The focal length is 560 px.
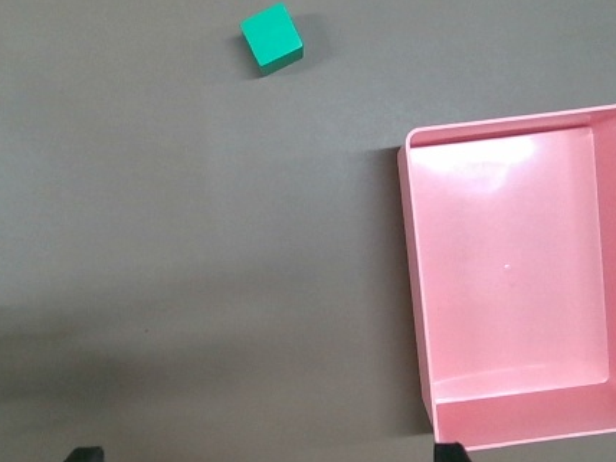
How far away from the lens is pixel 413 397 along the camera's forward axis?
0.644 metres

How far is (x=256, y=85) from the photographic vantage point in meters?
0.615

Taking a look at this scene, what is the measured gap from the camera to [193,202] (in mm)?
625

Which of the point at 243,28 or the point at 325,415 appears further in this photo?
the point at 325,415

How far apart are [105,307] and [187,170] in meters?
0.183

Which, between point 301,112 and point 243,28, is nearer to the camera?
point 243,28

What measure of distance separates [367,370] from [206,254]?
22.9 cm

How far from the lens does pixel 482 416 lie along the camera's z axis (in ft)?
1.985

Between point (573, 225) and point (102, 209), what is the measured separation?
0.533 meters

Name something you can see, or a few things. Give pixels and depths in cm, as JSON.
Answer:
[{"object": "pink bin", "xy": [541, 278], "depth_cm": 63.7}]

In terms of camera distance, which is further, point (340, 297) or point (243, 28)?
point (340, 297)

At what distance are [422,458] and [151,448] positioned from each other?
32.0cm

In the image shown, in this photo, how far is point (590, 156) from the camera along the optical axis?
2.058ft

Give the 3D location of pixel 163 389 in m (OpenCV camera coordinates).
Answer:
(-0.168, 0.184, 0.641)

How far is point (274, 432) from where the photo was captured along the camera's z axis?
2.120ft

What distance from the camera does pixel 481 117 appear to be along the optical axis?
62.1cm

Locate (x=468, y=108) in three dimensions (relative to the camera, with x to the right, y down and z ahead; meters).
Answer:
(0.177, -0.135, 0.619)

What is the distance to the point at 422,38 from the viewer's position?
0.613 m
